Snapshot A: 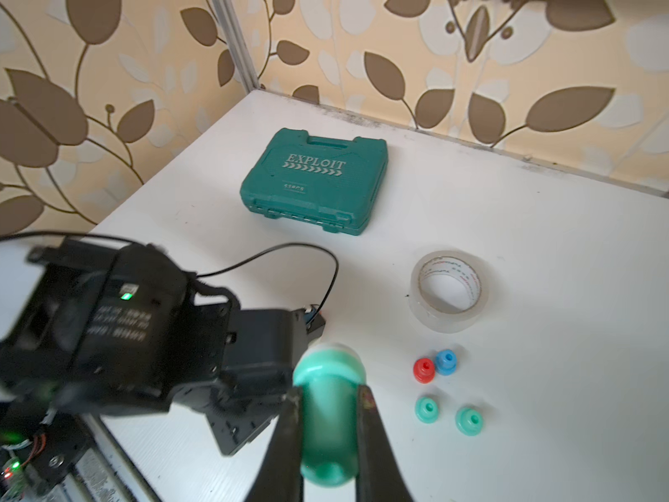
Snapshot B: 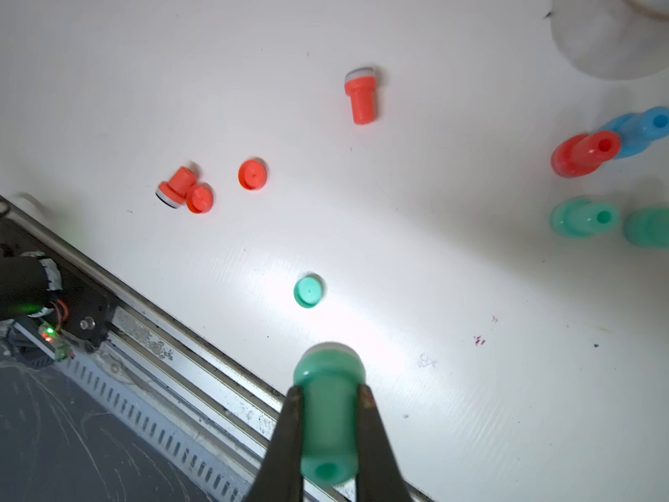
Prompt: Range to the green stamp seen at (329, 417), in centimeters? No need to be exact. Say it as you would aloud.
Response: eight centimetres

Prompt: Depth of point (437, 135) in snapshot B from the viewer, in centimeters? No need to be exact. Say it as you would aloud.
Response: twenty-three centimetres

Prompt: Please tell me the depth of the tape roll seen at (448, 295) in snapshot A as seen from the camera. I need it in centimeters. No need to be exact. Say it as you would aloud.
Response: forty-one centimetres

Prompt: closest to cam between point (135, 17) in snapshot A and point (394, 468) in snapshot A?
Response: point (394, 468) in snapshot A

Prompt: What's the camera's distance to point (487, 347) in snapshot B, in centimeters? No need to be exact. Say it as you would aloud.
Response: twenty-four centimetres

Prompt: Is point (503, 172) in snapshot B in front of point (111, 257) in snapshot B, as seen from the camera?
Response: yes

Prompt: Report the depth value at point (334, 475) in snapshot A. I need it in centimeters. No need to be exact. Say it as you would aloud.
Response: seven centimetres

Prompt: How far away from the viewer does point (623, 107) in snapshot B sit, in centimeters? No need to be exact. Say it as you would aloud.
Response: twenty-one centimetres

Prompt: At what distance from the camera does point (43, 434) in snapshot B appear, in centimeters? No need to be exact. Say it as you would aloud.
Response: thirty-five centimetres

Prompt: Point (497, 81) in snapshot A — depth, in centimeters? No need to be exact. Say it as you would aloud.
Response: forty-eight centimetres

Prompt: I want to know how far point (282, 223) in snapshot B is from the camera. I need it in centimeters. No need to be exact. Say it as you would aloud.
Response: twenty-seven centimetres

